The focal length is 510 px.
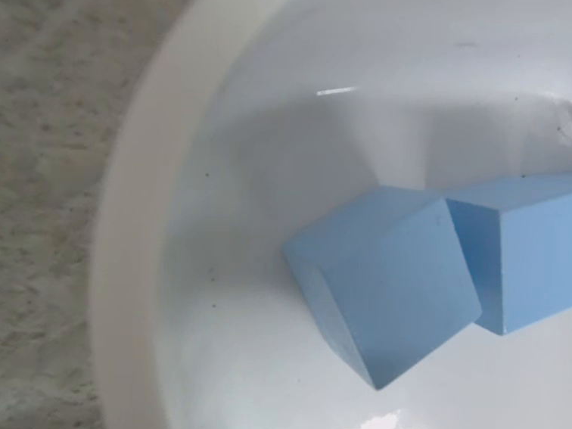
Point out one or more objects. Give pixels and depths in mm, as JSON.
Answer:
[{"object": "blue building blocks", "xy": [522, 251], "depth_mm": 99}]

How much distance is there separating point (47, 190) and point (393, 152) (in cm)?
7.1

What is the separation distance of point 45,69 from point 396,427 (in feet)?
0.363

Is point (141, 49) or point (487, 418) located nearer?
point (141, 49)

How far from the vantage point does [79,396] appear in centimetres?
11.5

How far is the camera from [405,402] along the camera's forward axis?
134 mm

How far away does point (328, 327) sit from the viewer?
10.9 cm

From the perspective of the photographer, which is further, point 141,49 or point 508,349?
point 508,349

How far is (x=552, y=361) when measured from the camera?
149mm

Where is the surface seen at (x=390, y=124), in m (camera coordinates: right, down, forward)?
(0.025, -0.019, 0.120)

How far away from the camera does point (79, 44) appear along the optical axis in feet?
0.358

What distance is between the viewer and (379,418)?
131mm

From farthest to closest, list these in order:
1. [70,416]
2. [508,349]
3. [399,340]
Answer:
[508,349], [70,416], [399,340]

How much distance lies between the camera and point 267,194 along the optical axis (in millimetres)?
114

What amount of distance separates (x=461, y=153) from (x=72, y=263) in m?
0.090

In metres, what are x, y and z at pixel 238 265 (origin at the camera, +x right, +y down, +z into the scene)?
(-0.009, 0.011, 0.114)

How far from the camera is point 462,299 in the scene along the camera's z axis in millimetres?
97
